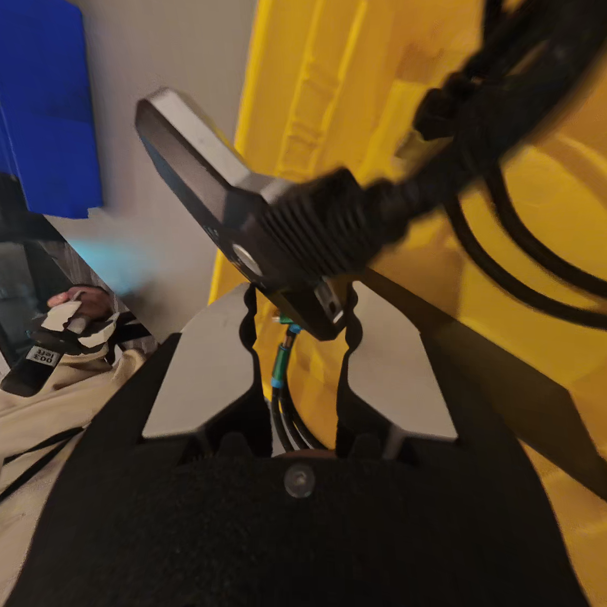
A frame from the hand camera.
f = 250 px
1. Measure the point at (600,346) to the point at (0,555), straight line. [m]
0.702 m
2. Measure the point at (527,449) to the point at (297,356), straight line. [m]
0.193 m
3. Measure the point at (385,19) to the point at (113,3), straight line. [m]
0.379 m
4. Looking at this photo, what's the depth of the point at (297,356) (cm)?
28.2 cm
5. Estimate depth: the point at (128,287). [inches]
20.1 in
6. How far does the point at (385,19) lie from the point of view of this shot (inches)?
5.1 in
